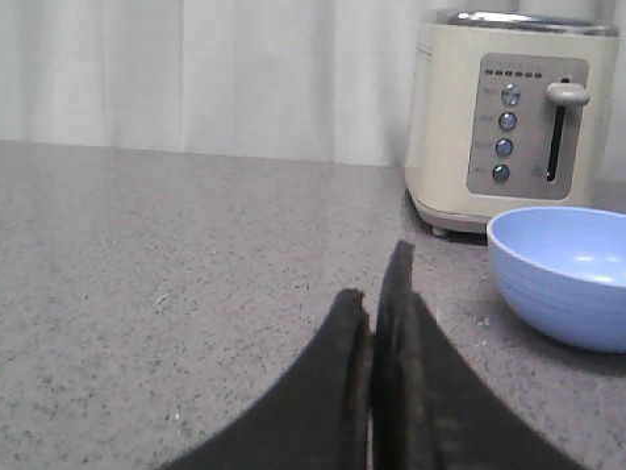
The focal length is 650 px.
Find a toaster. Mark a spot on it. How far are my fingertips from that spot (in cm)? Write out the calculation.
Where the fingertips would meet: at (382, 377), depth ~ 11.6 cm
Toaster: at (510, 87), depth ~ 49.0 cm
Ahead = object depth - fingertip depth = 49.0 - 11.6 = 37.4 cm
Right of the fingertips ~ 9.6 cm
Down from the fingertips ~ -11.3 cm
Total distance = sqrt(ahead**2 + right**2 + down**2) = sqrt(37.4**2 + 9.6**2 + (-11.3)**2) = 40.2 cm
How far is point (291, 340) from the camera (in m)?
0.361
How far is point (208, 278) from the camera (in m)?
0.432
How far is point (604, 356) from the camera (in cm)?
37.1
